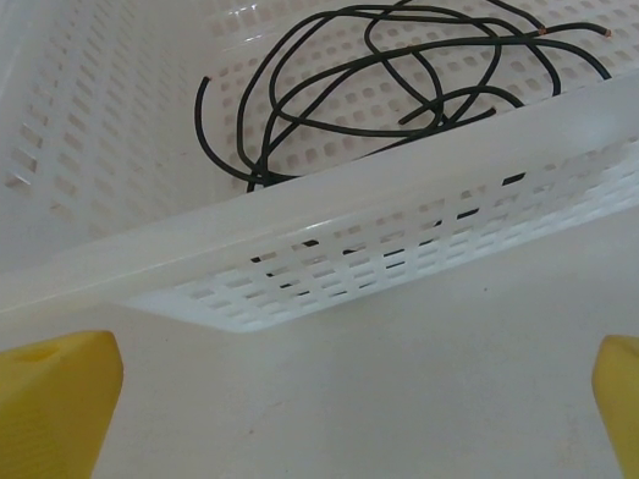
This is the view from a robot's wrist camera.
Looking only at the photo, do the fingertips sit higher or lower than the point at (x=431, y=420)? The fingertips are higher in the photo.
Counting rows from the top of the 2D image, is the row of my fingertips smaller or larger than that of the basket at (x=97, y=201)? The row number is larger for the fingertips.
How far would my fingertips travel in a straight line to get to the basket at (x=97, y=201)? That's about 10.6 cm.
